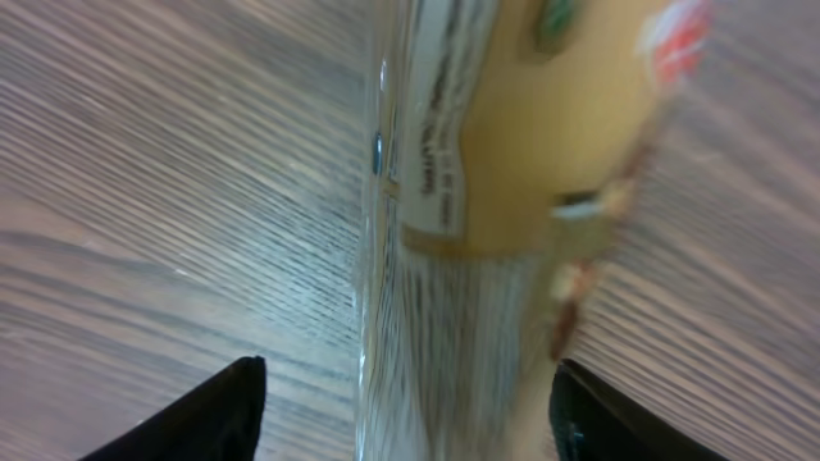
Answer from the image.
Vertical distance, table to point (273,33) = 0.0cm
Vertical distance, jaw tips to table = 4.6cm
